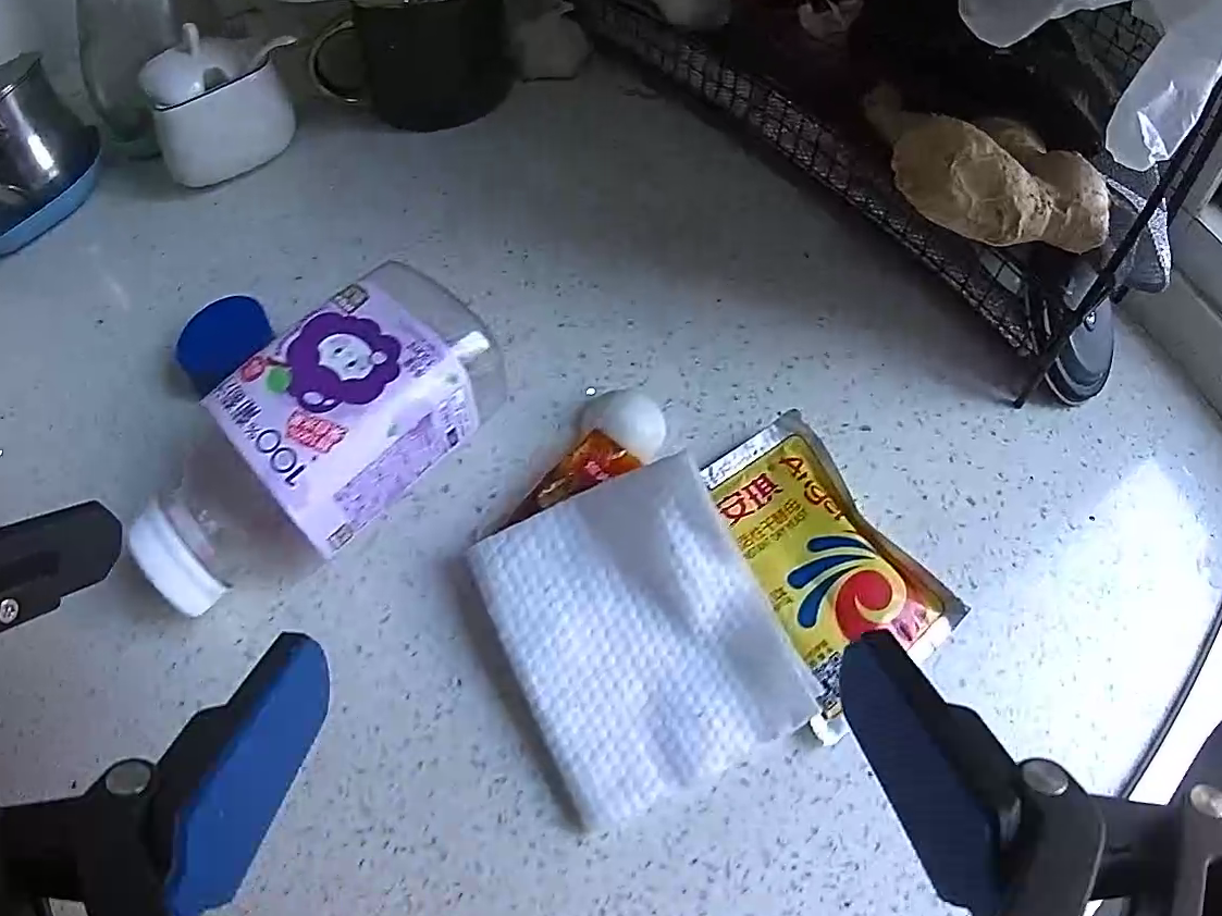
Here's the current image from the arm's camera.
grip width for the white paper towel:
76 millimeters
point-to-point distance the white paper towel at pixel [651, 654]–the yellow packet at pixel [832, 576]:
62 millimeters
